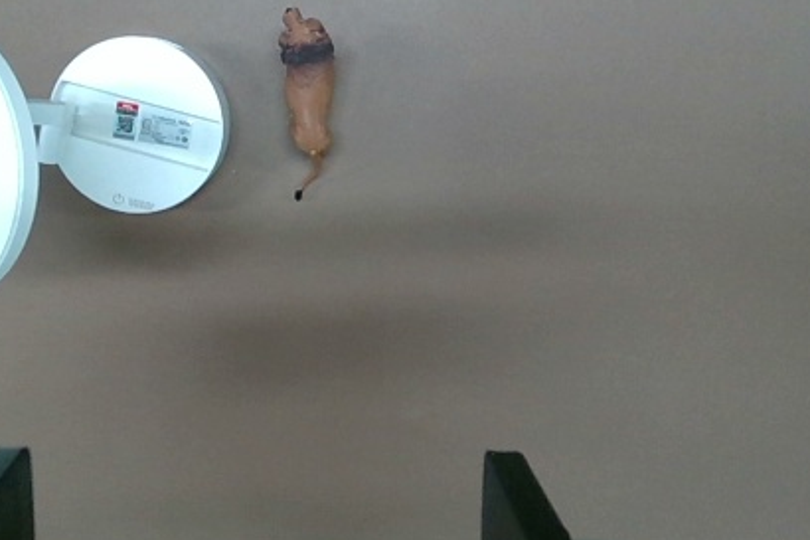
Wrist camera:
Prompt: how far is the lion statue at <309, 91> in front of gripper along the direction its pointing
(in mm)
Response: 321

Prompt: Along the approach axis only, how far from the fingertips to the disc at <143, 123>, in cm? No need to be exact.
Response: 35

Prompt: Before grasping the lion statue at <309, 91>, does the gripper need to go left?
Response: Nope.

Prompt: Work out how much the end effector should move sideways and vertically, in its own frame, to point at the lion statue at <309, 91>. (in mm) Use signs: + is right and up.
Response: 10, 88

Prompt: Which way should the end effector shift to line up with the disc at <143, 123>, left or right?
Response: left

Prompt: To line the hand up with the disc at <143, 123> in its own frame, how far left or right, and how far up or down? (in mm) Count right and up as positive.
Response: -100, 68

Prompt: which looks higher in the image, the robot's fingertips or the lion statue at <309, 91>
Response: The lion statue at <309, 91>.

